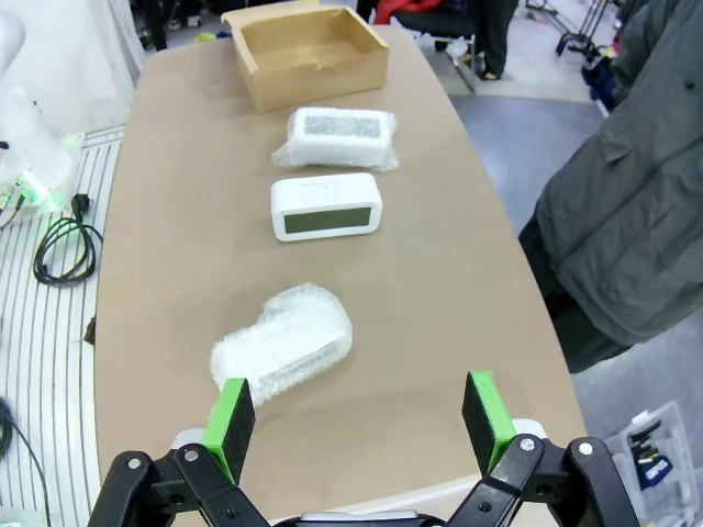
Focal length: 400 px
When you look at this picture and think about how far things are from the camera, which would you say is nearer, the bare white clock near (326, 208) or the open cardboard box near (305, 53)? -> The bare white clock.
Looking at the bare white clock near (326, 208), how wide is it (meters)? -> 0.081 m.
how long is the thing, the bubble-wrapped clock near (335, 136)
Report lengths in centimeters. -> 15.1 cm.
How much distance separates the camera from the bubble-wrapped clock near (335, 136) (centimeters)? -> 54.4 cm.
